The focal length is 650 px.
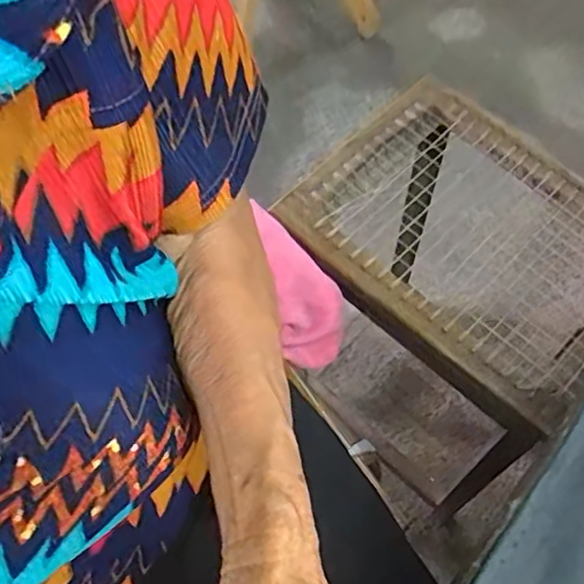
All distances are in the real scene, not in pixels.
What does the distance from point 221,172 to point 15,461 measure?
0.141 m

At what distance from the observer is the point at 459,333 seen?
0.544 m

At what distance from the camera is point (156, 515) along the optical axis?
0.354 m

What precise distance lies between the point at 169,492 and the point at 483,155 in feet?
1.560

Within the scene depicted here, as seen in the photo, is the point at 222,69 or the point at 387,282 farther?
the point at 387,282

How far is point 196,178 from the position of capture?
28.1cm

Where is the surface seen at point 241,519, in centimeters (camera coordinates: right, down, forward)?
(-1.8, 8.2, 23.1)

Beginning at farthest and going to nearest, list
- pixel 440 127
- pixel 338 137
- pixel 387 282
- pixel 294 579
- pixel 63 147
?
1. pixel 338 137
2. pixel 440 127
3. pixel 387 282
4. pixel 63 147
5. pixel 294 579

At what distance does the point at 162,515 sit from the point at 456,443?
72.0 cm

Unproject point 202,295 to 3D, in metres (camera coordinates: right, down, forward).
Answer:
(-0.039, 0.002, 0.301)

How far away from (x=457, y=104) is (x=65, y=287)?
556 millimetres

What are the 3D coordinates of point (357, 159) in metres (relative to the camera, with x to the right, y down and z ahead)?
(0.066, -0.128, 0.640)

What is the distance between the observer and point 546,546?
0.277m

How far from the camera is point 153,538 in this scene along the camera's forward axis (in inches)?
13.99

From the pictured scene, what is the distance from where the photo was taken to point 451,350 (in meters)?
0.535

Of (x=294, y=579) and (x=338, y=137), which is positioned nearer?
(x=294, y=579)

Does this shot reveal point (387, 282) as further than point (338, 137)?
No

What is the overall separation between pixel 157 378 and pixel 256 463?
0.234ft

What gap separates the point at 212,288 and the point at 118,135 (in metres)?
0.093

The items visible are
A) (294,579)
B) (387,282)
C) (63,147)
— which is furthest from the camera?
(387,282)

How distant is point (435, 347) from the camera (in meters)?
0.539

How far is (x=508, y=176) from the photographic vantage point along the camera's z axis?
2.105 ft

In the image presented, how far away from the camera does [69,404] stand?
25.4 centimetres
